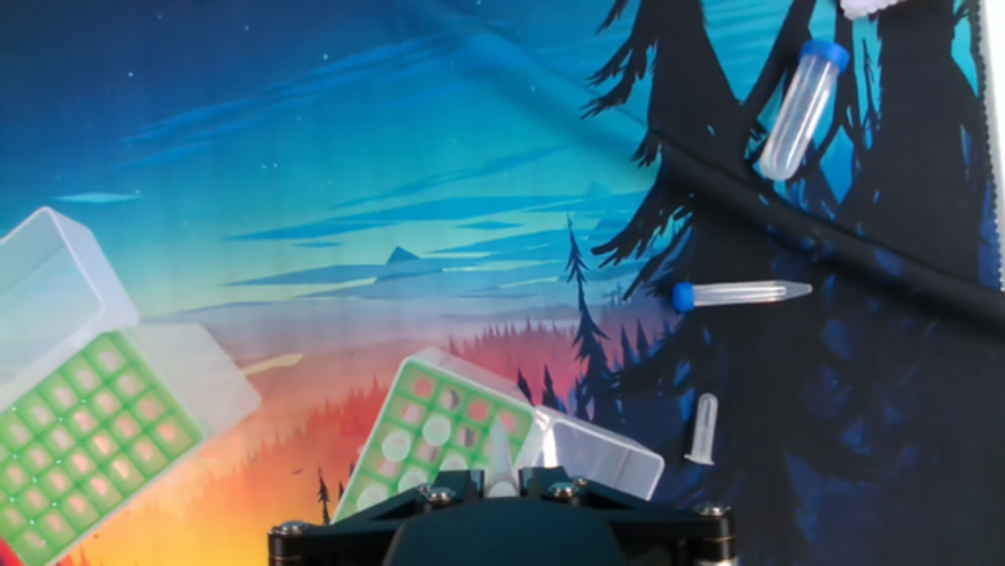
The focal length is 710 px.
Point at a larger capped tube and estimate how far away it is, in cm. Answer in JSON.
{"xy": [798, 109], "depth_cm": 54.0}
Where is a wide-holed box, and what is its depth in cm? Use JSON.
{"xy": [448, 441], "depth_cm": 41.3}
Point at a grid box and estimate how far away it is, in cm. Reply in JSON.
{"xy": [79, 441], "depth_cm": 41.1}
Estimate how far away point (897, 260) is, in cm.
54.0
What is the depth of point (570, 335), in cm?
55.4
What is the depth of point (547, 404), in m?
0.55
